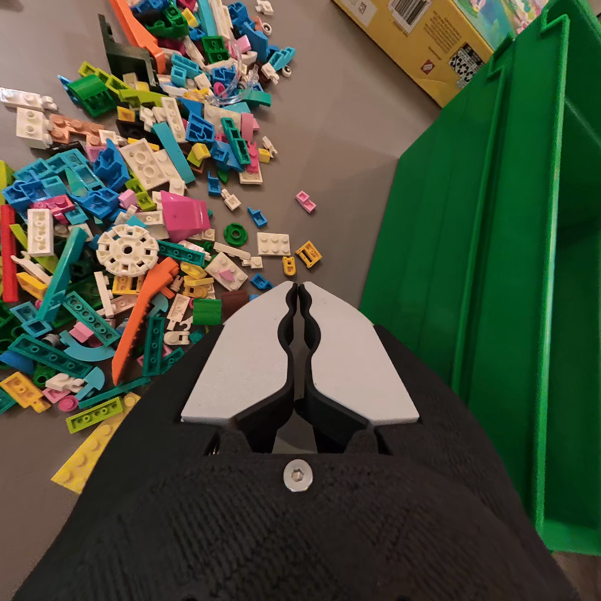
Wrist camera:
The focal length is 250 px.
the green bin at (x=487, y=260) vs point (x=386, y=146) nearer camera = The green bin at (x=487, y=260).
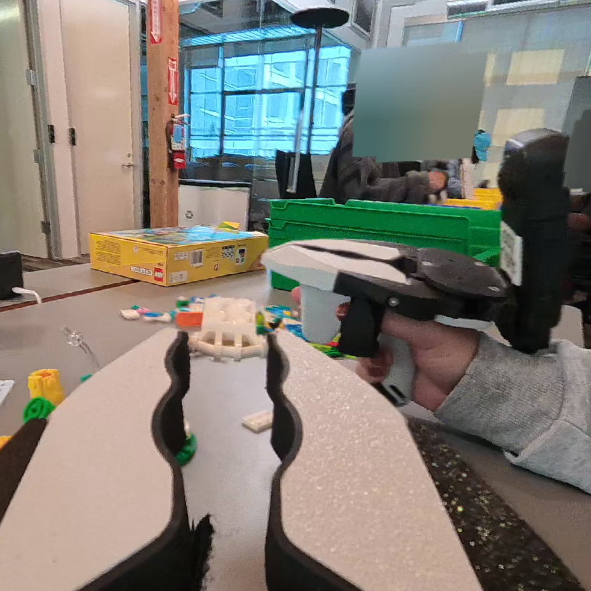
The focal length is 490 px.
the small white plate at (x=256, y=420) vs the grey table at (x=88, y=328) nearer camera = The small white plate.
